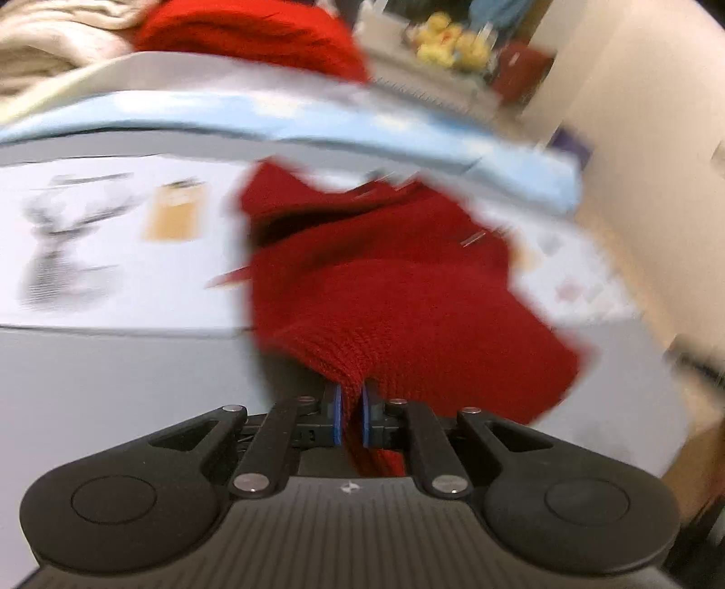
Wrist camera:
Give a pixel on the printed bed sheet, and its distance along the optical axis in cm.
x=112, y=254, 32 cm
